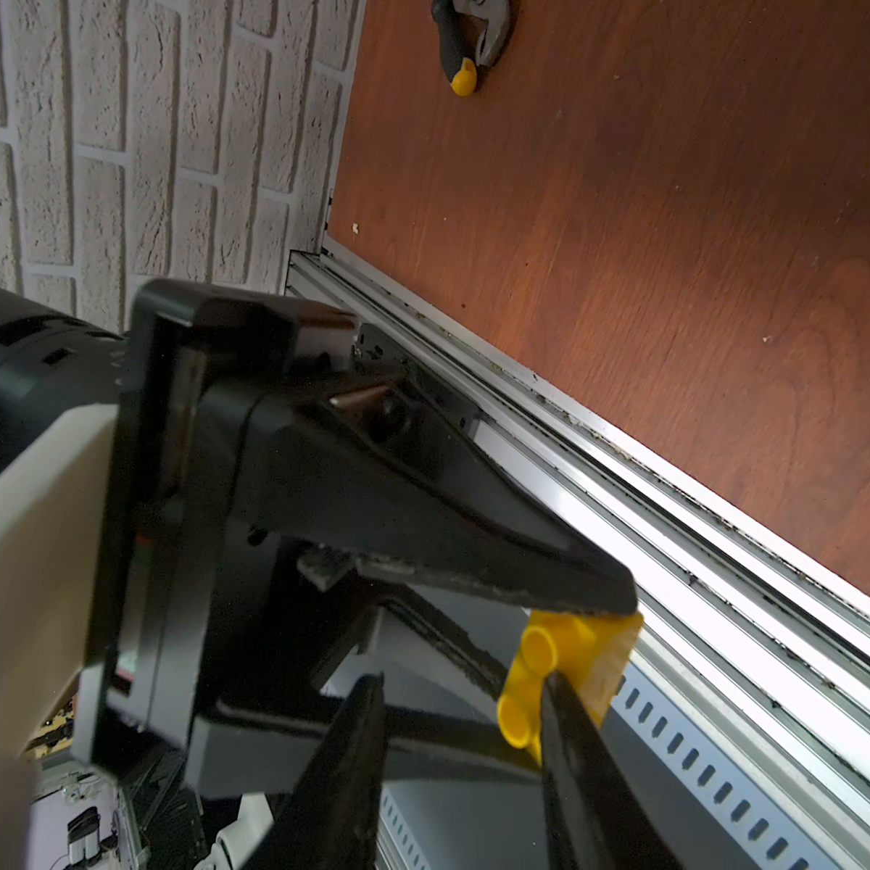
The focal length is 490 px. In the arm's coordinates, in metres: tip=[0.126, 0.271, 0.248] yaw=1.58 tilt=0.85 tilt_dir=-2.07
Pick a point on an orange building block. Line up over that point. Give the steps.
Orange building block: pixel (574, 644)
Going straight down, the gripper lands at: (784, 498)
Error right in the image ≈ 0.013 m (measured in the arm's xy plane; from this camera angle, the point appears left of the landing spot)
Error up in the image ≈ 0.009 m (measured in the arm's xy plane; from this camera angle, the point appears below the landing spot)
Image right, in the arm's axes = (cos(yaw), sin(yaw)) = (cos(1.58), sin(1.58)) = (-0.009, 1.000)
Image up, in the arm's axes = (-sin(yaw), cos(yaw)) = (-1.000, -0.009)
Move = error right × image right + error up × image up = 0.013 × (-0.009, 1.000) + 0.009 × (-1.000, -0.009) = (-0.009, 0.013) m
Goal = tip + move = (0.126, 0.271) + (-0.009, 0.013) = (0.117, 0.284) m
Distance to move = √((-0.009)² + 0.013²) = 0.016 m
Lined up to begin with (within 0.02 m)? 0.016 < 0.02, so yes
